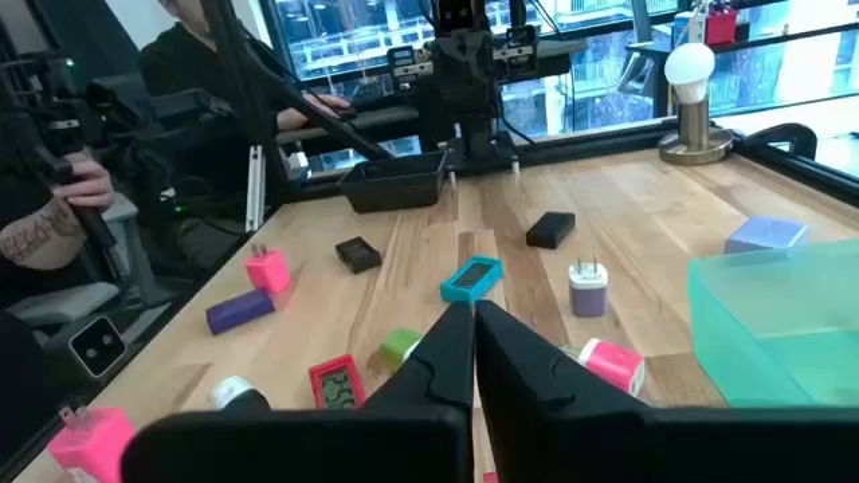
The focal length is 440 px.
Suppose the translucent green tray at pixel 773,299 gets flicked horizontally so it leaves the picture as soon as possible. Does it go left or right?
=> Right
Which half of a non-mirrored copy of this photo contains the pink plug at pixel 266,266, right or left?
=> Left
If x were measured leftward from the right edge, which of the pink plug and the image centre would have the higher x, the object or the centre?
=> The object
